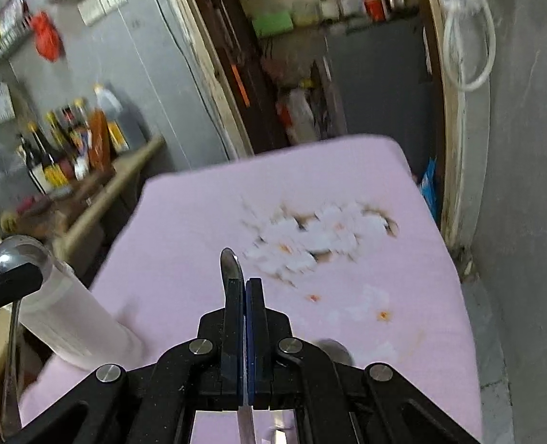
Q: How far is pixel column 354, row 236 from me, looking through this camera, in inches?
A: 13.3
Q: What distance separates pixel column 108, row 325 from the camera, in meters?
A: 0.248
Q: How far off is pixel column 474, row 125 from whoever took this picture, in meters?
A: 0.731
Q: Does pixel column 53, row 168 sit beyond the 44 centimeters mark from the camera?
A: Yes.
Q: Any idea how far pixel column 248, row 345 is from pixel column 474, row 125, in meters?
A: 0.972
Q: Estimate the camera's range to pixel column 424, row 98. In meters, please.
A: 1.061
